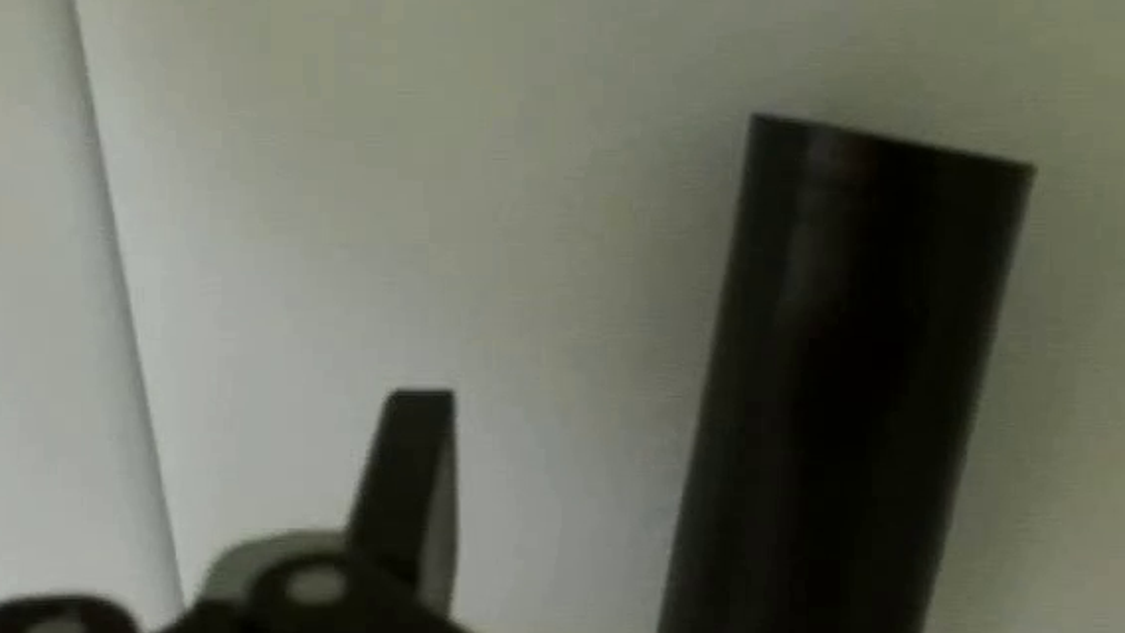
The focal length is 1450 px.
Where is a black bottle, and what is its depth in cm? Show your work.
Position in the image: (839, 452)
Edges: (696, 429), (956, 481)
Apparent size = √((956 − 696)² + (481 − 429)²) = 265 px
Real size ≈ 3.9 cm
Depth = focal length × real size ÷ apparent size = 1450 × 3.9 ÷ 265 = 21.3 cm
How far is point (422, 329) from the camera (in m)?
0.236
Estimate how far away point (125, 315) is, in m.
0.229
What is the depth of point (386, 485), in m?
0.133
